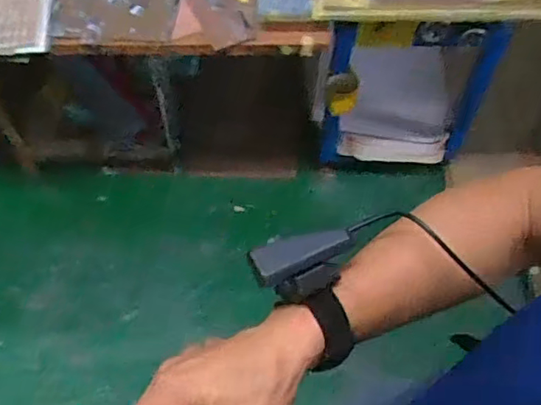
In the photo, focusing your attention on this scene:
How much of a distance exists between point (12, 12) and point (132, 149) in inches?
29.32

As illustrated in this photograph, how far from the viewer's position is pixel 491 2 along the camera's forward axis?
3.599 feet

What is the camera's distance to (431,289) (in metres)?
0.405

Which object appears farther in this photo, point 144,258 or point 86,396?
point 144,258

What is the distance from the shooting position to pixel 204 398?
33.9cm

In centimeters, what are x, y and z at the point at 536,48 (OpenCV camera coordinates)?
(75.0, -43.4, 159.5)

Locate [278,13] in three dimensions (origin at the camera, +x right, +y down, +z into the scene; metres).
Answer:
(0.016, -0.357, 1.068)

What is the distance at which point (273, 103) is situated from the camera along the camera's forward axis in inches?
67.27

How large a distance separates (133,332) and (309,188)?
0.707 metres

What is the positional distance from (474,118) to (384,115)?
0.922 feet

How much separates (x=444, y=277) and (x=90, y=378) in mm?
1346

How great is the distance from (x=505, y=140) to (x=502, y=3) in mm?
805

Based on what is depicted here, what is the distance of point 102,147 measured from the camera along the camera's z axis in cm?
177.3

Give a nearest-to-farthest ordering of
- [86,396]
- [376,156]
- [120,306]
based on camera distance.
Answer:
[86,396]
[120,306]
[376,156]

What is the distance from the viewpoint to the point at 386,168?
1.830 m

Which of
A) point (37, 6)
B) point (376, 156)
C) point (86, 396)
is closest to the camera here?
point (37, 6)

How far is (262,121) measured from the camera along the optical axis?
175.6cm

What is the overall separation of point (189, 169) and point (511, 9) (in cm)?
106.9

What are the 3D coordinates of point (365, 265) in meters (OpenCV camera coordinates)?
(0.067, 0.045, 0.402)

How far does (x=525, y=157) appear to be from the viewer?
1.856 metres

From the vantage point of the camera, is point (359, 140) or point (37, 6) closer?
point (37, 6)

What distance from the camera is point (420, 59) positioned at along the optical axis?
162.1 cm

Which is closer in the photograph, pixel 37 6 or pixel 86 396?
pixel 37 6
